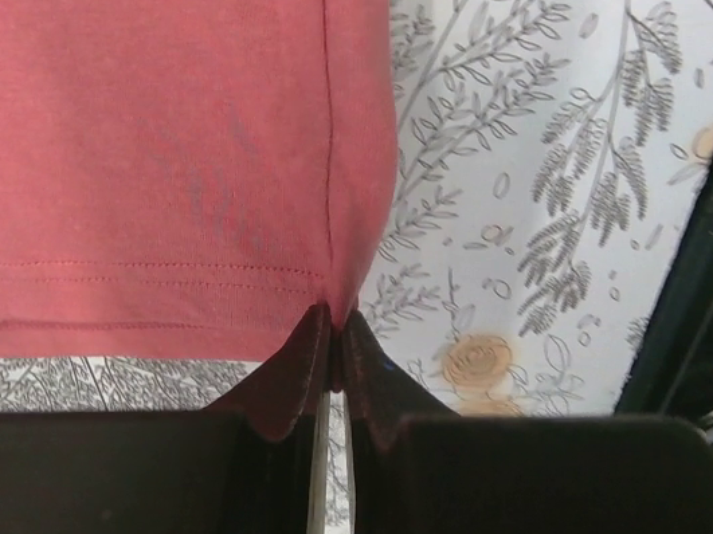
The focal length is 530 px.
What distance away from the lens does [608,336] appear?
19.5 cm

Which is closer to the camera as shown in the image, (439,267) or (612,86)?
(612,86)

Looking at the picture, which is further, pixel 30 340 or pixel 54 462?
pixel 30 340

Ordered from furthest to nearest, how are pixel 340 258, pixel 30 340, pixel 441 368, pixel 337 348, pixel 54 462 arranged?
1. pixel 441 368
2. pixel 30 340
3. pixel 340 258
4. pixel 337 348
5. pixel 54 462

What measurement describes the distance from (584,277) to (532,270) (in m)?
0.02

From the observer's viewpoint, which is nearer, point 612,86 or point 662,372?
point 612,86

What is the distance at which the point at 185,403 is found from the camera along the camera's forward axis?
20.3 centimetres

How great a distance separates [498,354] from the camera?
0.649 feet

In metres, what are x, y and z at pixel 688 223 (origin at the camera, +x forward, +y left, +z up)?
(0.169, -0.106, 0.014)

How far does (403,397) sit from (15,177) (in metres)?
0.12

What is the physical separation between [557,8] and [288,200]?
0.08 meters

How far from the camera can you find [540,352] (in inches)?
7.80

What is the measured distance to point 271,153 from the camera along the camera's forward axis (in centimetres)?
13.7

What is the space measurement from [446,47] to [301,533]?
116mm

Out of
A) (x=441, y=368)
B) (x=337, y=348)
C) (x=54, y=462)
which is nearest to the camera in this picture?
(x=54, y=462)

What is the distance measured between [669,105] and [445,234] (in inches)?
2.80

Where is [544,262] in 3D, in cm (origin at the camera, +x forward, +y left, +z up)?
(17.5, -6.2, 0.2)

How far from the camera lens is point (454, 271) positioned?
17.4 centimetres

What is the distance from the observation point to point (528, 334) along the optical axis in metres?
0.19

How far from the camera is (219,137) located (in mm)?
135

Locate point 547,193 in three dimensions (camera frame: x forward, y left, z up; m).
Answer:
(0.160, -0.057, 0.022)

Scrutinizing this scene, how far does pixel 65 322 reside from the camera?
0.16 meters

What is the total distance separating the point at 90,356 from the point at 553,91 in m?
0.16
